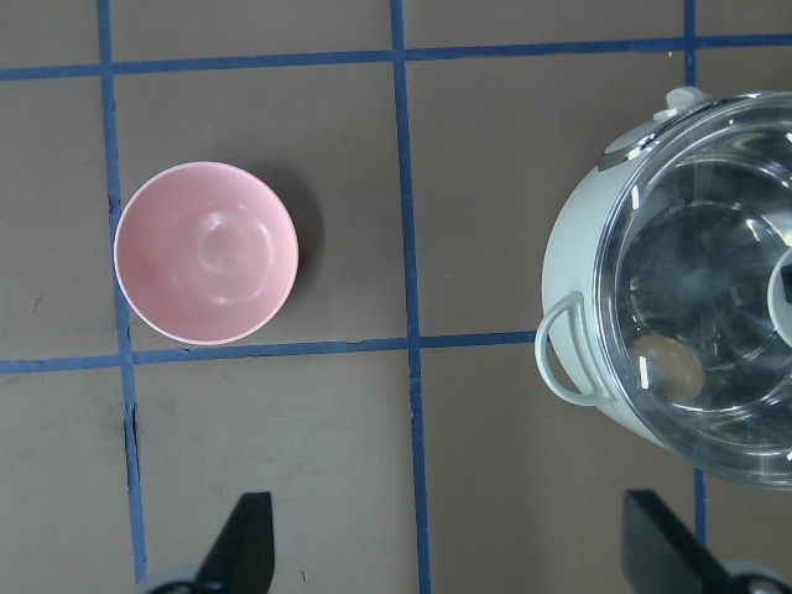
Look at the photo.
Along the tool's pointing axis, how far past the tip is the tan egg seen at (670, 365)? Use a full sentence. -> The axial distance from the jaws to the tan egg seen at (670, 365) is 0.256 m.
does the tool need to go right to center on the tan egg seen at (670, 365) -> Yes.
